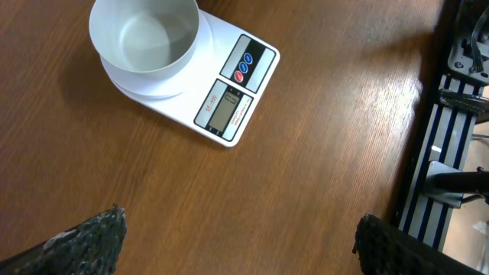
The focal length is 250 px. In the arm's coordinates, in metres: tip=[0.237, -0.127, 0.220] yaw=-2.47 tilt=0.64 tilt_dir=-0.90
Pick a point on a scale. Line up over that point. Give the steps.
Scale: pixel (208, 98)
Going straight down, the gripper lands at: (243, 197)
Error right in the picture ≈ -0.047 m
Error up in the picture ≈ 0.126 m
Picture right, in the arm's axes = (cos(yaw), sin(yaw)) = (cos(-2.47), sin(-2.47)) = (-0.783, -0.622)
Picture up, in the arm's axes = (-sin(yaw), cos(yaw)) = (0.622, -0.783)
Move = error right × picture right + error up × picture up = -0.047 × (-0.783, -0.622) + 0.126 × (0.622, -0.783) = (0.115, -0.069) m
New position = tip + move = (0.237, -0.127) + (0.115, -0.069) = (0.352, -0.196) m
Length of the move = √(0.115² + (-0.069)²) = 0.134 m
Lined up before the move (within 0.02 m)? 0.134 ≥ 0.02, so no
